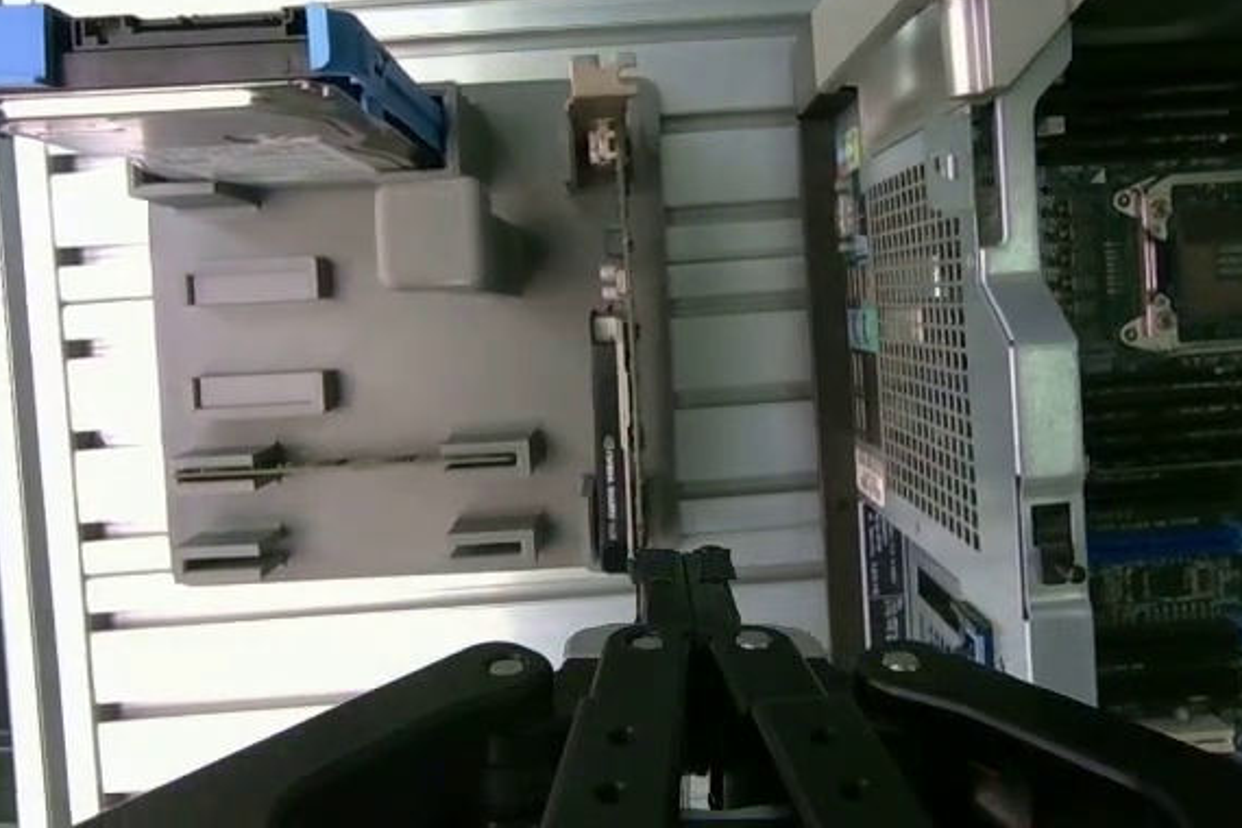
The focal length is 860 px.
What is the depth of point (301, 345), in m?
0.361
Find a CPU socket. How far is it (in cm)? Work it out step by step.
Position in the image: (1236, 245)
Opposite edges: (1227, 172), (1235, 348)
Size in the image = √((1235 − 1227)² + (348 − 172)²) = 176 px
Actual size ≈ 7.4 cm
Distance = focal length × actual size ÷ size in the image = 860 × 7.4 ÷ 176 = 36.2 cm
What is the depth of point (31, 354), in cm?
36.9
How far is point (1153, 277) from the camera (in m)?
0.352
